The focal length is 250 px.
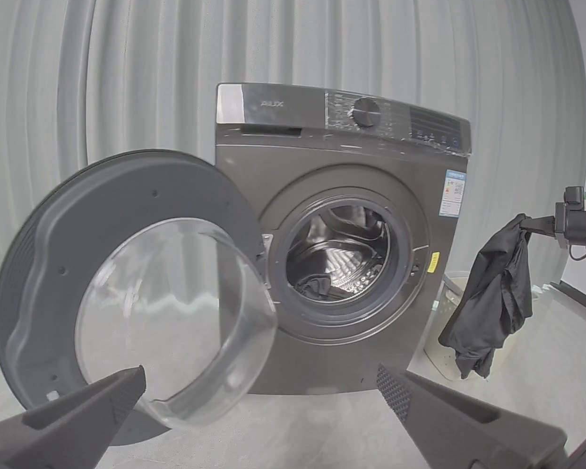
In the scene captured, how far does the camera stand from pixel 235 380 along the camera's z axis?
36.6cm

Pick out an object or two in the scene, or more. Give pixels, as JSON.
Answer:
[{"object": "curtain", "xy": [86, 26]}]

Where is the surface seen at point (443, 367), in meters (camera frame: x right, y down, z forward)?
(0.595, 0.493, 0.806)

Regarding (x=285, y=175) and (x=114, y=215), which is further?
(x=285, y=175)

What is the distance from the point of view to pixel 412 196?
553 millimetres

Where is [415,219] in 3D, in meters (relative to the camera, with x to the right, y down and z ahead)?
(0.296, -0.038, 0.572)

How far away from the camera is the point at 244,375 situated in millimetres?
367

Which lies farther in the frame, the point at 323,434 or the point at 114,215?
the point at 323,434

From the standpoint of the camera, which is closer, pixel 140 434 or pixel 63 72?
pixel 140 434

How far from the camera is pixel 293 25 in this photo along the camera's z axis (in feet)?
2.867

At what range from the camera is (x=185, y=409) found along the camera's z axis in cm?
32.1

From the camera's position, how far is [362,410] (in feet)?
2.198

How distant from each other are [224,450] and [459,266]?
4.919 ft

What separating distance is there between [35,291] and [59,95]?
3.748ft

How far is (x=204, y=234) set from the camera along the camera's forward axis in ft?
1.089

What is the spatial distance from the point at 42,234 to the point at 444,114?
73.9 cm

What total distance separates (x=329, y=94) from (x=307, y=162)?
0.147m

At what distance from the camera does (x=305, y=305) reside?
0.615 meters
